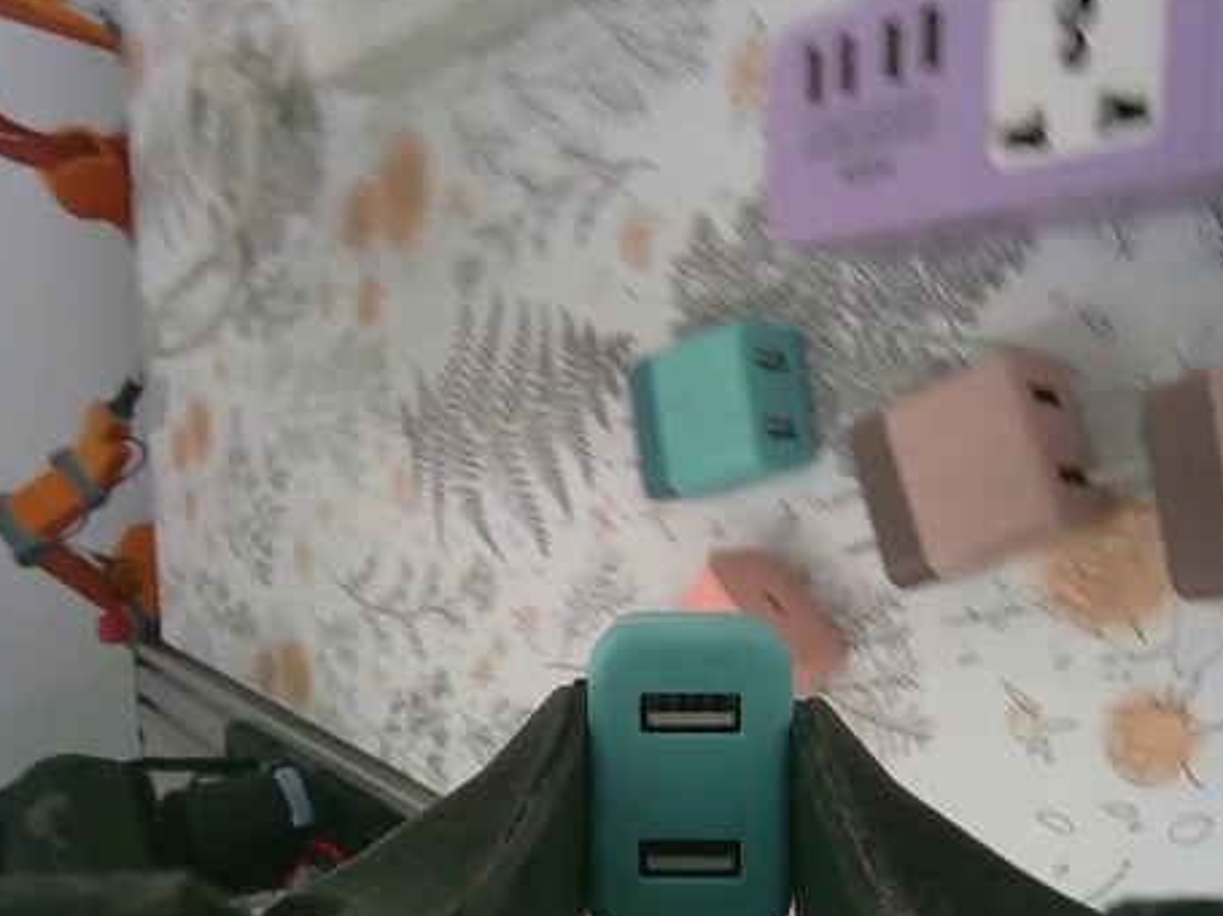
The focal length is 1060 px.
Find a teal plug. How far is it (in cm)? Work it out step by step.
Position in the image: (723, 421)
Edges: (634, 422), (810, 397)
Apparent size = √((810 − 634)² + (422 − 397)²) = 178 px
Actual size ≈ 4.9 cm
Depth = focal length × actual size / apparent size = 1060 × 4.9 / 178 = 29.2 cm
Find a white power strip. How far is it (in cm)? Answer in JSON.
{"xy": [394, 12], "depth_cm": 36.7}
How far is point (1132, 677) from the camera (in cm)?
22.7
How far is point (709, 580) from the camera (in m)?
0.28
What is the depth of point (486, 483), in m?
0.41
